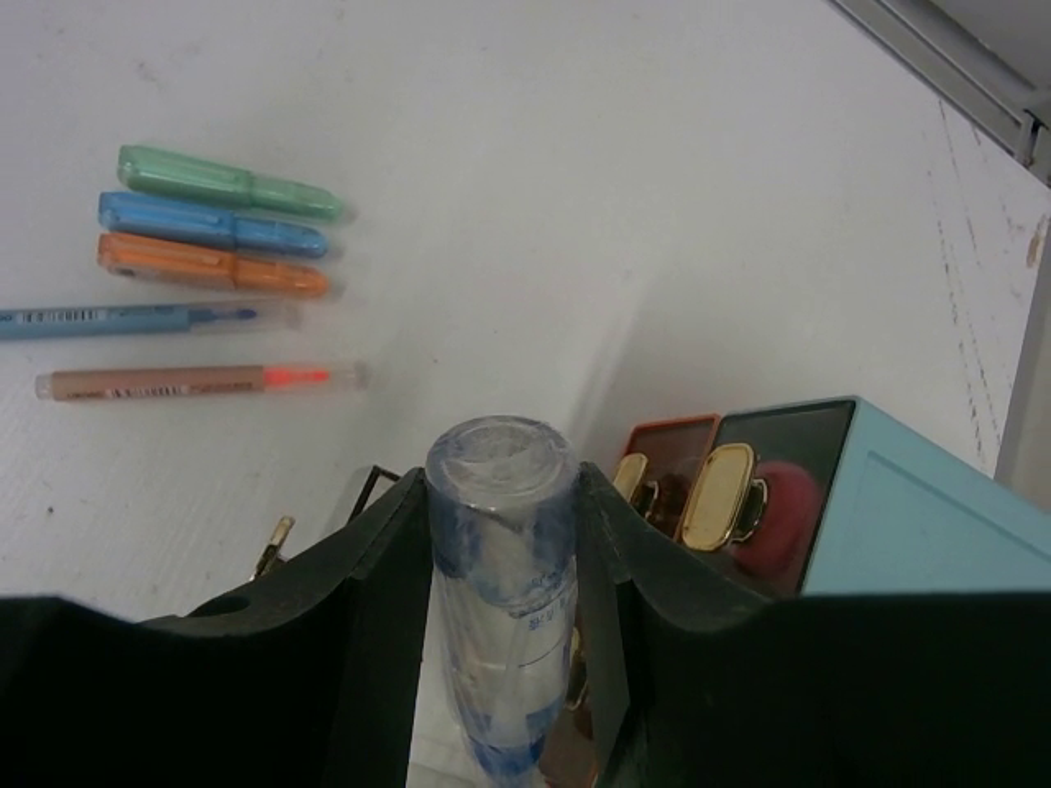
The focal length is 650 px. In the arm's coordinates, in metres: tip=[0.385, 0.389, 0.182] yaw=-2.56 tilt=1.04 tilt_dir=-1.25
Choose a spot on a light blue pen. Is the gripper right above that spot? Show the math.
Light blue pen: pixel (125, 212)
Going straight down, the gripper lands at: (506, 482)
Offset right in the image ≈ -0.103 m
Offset up in the image ≈ 0.102 m
Image right, in the arm's axes = (cos(yaw), sin(yaw)) = (cos(-2.56), sin(-2.56)) = (-0.836, -0.549)
Image up, in the arm's axes = (-sin(yaw), cos(yaw)) = (0.549, -0.836)
Move = offset right × image right + offset up × image up = -0.103 × (-0.836, -0.549) + 0.102 × (0.549, -0.836) = (0.142, -0.029) m
Target = tip + move = (0.385, 0.389) + (0.142, -0.029) = (0.527, 0.360) m
Distance to move = √(0.142² + (-0.029)²) = 0.145 m
Lined up (within 0.02 m)? 0.145 ≥ 0.02, so no
